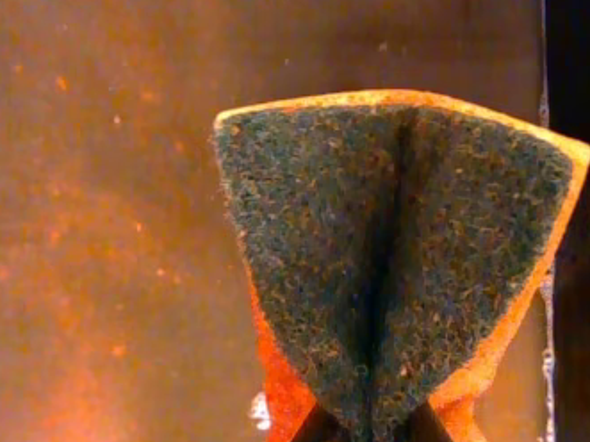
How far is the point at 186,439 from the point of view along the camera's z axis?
0.17 m

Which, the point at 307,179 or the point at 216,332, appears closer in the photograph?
the point at 307,179

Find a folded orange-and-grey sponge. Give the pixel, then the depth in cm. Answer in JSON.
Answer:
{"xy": [393, 253], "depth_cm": 9.0}

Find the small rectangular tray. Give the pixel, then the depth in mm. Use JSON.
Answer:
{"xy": [63, 253], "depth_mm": 169}

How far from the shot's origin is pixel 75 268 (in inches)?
6.64

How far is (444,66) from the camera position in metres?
0.15

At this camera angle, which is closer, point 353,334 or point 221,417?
point 353,334

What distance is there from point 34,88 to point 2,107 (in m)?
0.01

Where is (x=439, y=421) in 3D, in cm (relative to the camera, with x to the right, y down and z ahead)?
(2.1, 3.0, 8.4)

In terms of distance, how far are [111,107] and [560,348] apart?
0.14 metres

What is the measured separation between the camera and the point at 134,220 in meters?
0.17

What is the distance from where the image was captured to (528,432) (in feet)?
0.49

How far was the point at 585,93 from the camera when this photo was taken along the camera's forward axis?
0.433 ft

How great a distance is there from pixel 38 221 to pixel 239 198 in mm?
99

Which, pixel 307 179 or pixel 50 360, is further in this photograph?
pixel 50 360

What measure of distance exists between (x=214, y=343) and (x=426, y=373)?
0.09 m

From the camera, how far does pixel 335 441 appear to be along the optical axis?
75mm

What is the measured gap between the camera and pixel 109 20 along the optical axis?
0.548ft

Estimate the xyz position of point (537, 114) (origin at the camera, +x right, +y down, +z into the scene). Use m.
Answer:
(0.066, -0.029, 0.150)
